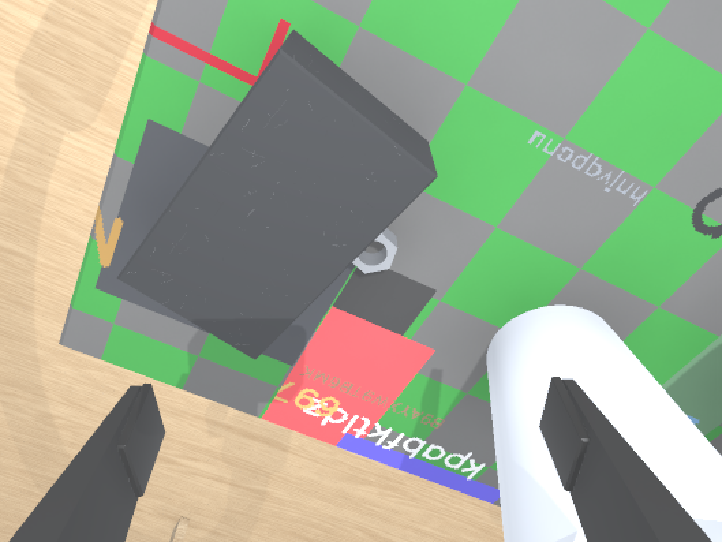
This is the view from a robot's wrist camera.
Which is closer to the end-of-arm tool, the box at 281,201 or the point at 228,381?
=> Looks like the box.
In the gripper frame, how far must I translate up or down so I'm aligned with the cup?
=> Roughly 3.2 cm down.
fingers to the nut how far
=> 7.2 cm in a straight line.
From the tips of the fingers, how far is it to the point at 477,422?
=> 13.4 cm, roughly.
The cup sideways from the fingers: how far?
=> For the cup: 5.3 cm right.
